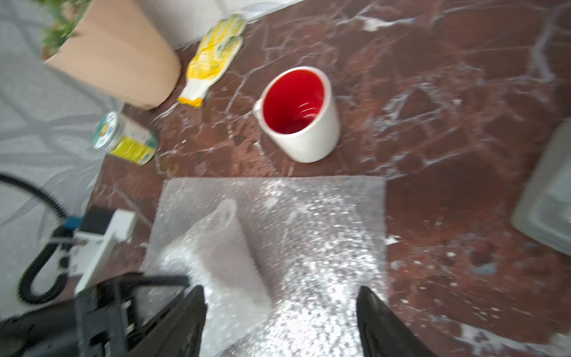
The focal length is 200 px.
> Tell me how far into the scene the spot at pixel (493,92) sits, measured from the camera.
21.6 centimeters
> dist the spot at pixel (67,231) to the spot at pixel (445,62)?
47.6 centimeters
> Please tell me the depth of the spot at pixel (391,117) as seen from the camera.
25.4 centimeters
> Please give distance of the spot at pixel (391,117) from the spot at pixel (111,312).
35.9 centimeters
